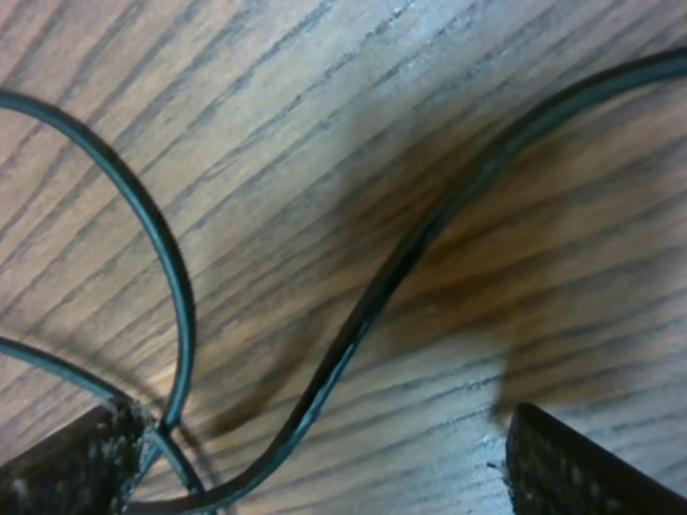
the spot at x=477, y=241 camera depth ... 4 inches.
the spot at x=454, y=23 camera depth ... 3 inches.
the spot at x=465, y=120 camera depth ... 4 inches.
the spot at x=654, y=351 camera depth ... 4 inches.
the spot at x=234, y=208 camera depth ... 4 inches.
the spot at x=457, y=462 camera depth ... 4 inches.
